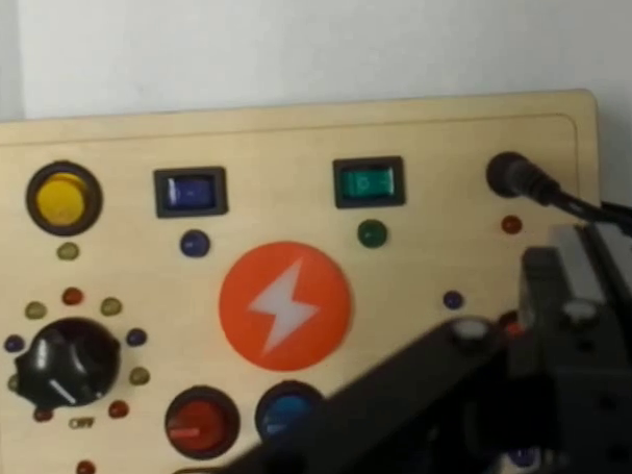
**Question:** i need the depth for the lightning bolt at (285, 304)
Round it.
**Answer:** 0.25 m.

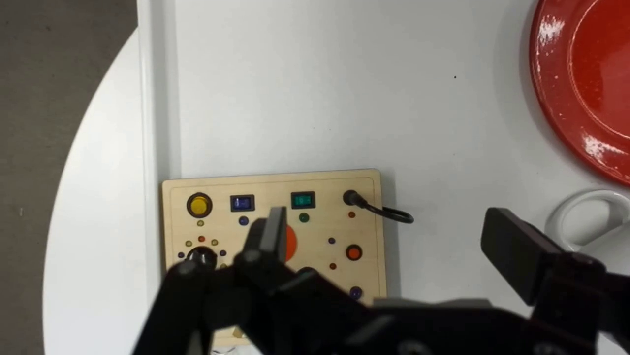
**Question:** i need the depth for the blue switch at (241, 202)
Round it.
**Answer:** 0.33 m.

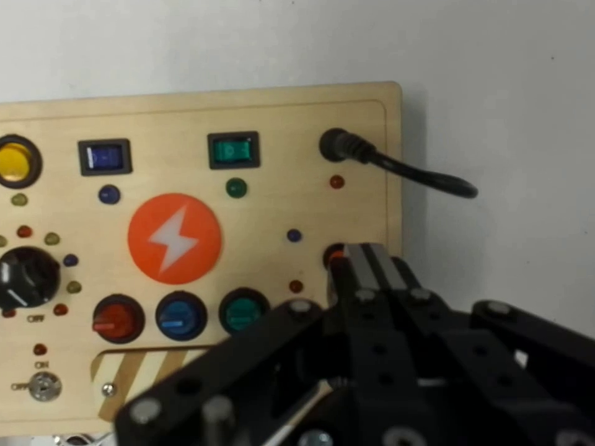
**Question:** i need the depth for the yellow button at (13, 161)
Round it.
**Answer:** 0.19 m.

